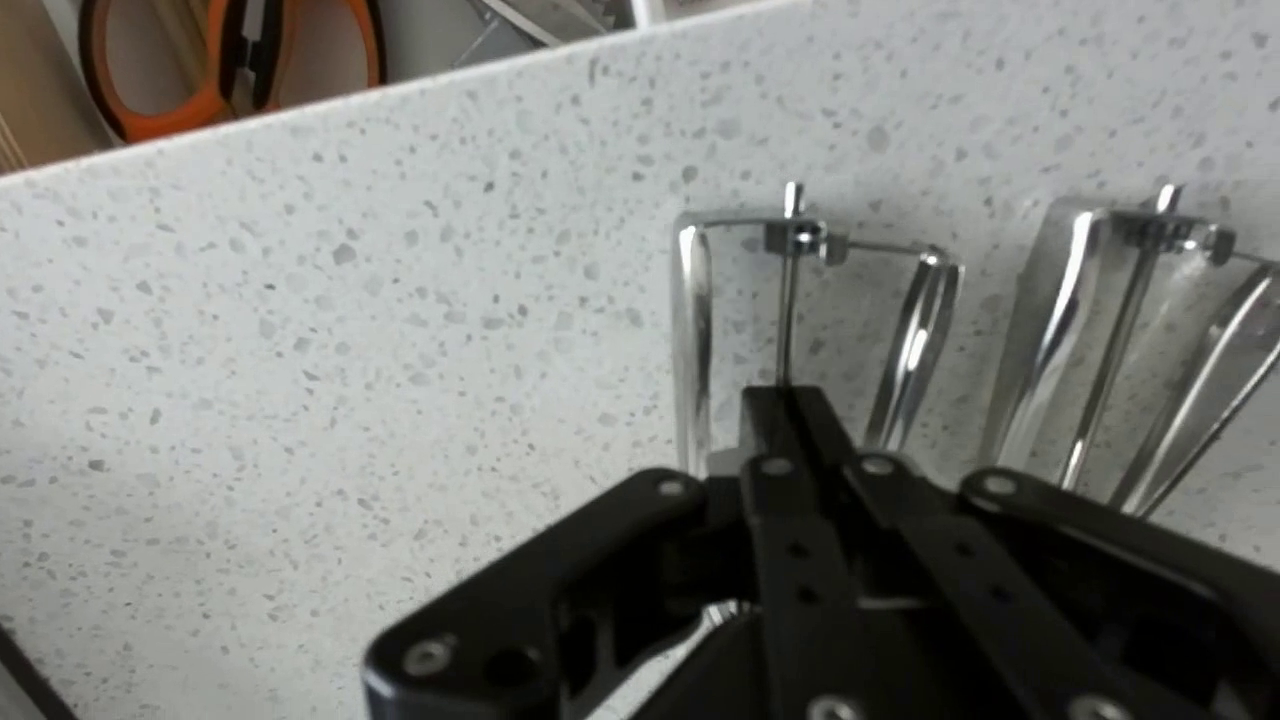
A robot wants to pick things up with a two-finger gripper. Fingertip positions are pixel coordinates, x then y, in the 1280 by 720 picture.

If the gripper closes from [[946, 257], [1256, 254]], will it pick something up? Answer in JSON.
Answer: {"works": true}

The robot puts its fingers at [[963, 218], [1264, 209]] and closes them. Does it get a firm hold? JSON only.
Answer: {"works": true}

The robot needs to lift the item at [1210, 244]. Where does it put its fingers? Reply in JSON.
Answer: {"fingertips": [[961, 326], [1152, 347]]}

